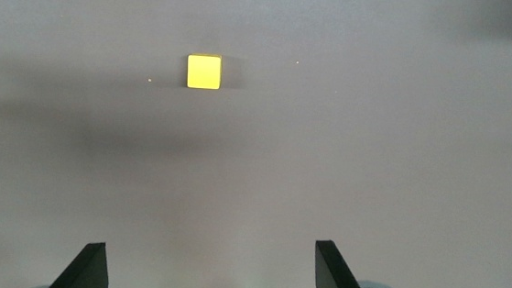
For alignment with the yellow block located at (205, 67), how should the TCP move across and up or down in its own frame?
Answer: Left 30 mm, up 93 mm
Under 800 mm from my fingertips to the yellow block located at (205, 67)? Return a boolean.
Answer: True
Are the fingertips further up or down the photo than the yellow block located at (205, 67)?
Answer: Down
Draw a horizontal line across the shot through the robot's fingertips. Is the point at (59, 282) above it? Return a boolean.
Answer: False
